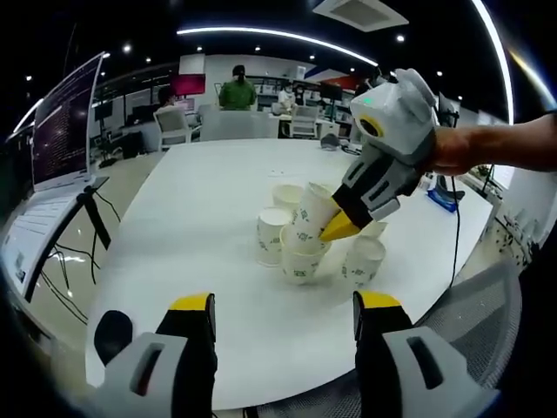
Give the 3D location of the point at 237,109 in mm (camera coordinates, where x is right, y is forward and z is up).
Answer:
(-582, 2021, 1249)

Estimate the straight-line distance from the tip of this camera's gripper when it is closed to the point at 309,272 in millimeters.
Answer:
147

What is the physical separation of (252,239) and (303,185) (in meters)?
0.302

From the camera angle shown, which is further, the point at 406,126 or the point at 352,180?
the point at 352,180

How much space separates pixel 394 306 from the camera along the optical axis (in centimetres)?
7.4

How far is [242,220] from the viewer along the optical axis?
0.419 meters

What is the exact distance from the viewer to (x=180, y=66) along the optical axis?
8.961ft

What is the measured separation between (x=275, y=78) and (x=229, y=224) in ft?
16.348

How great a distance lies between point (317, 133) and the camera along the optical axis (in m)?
3.185

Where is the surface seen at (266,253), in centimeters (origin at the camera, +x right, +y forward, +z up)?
(-2.8, 29.9, -7.4)

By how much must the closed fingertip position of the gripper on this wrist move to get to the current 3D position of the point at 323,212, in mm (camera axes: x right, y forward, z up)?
(47, 80, 47)

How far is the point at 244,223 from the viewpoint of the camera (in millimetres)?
410

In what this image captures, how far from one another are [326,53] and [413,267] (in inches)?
210.35

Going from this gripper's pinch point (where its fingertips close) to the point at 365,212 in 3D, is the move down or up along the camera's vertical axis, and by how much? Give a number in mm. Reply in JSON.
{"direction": "up", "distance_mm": 48}

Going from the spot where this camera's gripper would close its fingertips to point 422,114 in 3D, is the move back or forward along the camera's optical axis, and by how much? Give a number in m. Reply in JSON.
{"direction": "back", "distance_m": 0.020}

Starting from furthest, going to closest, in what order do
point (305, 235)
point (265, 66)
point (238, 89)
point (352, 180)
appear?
1. point (265, 66)
2. point (238, 89)
3. point (305, 235)
4. point (352, 180)

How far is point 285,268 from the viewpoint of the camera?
273 mm

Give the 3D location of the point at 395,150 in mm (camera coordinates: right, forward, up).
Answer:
(105, 145, 56)

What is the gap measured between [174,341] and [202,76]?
310.2 centimetres

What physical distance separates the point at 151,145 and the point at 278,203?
3.974 meters

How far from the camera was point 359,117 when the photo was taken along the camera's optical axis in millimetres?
146

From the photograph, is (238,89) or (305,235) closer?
(305,235)

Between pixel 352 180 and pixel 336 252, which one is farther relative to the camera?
pixel 336 252

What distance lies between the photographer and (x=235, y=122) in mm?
1081

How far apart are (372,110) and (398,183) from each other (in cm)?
7.4

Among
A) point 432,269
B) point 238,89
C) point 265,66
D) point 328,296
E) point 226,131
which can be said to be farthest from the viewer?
point 265,66

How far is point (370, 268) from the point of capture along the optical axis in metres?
0.234
